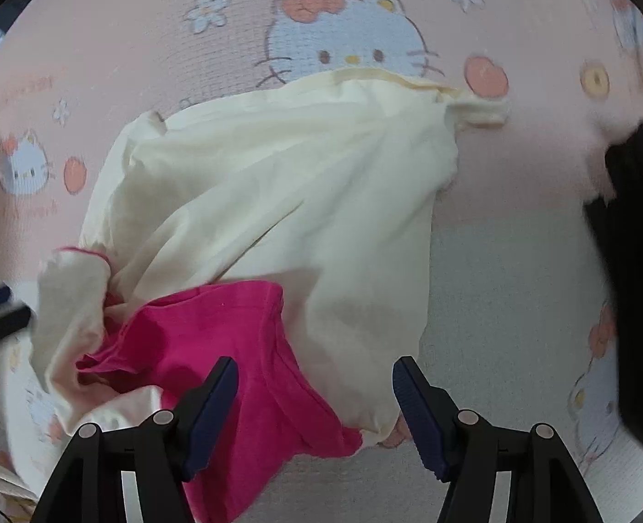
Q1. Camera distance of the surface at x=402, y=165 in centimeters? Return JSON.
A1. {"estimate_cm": 21.9}

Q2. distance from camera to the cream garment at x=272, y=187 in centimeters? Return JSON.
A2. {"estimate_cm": 22.2}

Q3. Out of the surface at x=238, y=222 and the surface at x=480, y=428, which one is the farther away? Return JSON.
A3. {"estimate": "surface at x=238, y=222"}

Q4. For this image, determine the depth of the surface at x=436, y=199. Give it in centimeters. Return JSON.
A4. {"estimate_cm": 22.3}

